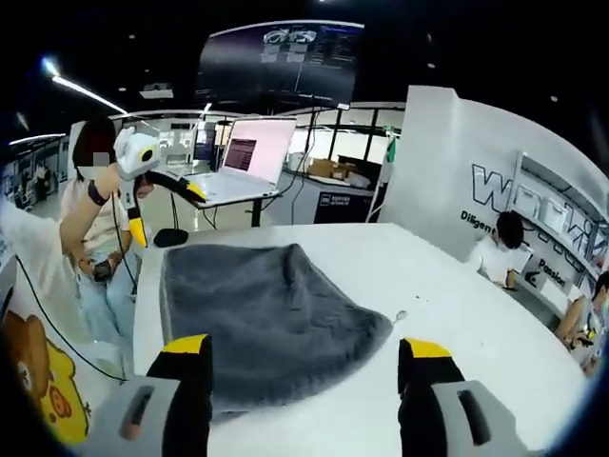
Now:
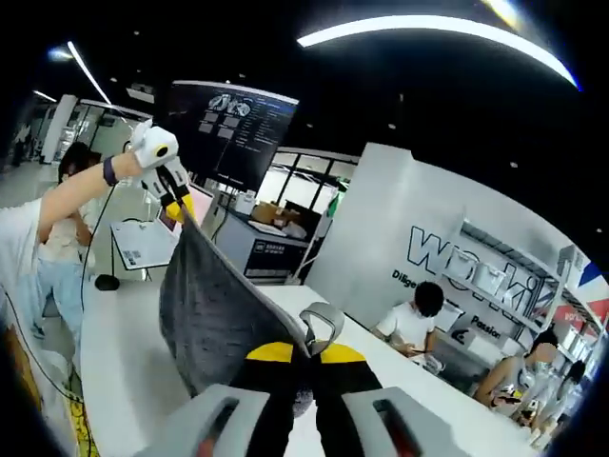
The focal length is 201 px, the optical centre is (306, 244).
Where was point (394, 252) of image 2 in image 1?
[459, 193]
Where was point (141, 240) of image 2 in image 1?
[210, 184]
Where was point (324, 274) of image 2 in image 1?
[394, 220]
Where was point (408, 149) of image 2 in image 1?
[451, 87]
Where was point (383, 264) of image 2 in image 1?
[451, 205]
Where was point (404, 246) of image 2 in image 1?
[468, 185]
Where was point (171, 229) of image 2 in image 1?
[245, 169]
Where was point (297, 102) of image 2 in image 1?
[362, 26]
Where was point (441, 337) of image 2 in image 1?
[516, 279]
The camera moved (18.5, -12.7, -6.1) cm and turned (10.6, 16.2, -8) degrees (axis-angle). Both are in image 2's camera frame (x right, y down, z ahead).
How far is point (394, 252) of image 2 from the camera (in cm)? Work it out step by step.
Match in image 1: (459, 193)
Lens distortion: too large to triangulate
Depth by eye ≈ 267.5 cm
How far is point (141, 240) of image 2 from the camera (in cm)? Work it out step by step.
Match in image 1: (210, 184)
Lens distortion: too large to triangulate
Depth by eye ≈ 55.5 cm
